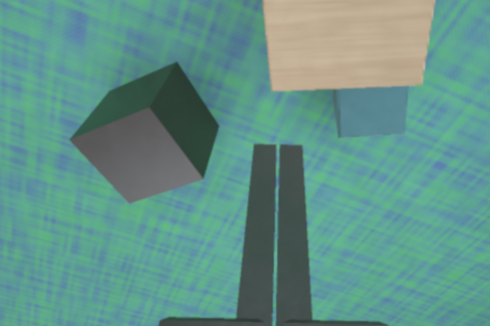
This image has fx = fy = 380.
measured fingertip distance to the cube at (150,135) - 92 mm
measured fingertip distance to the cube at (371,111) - 88 mm
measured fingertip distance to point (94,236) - 239 mm
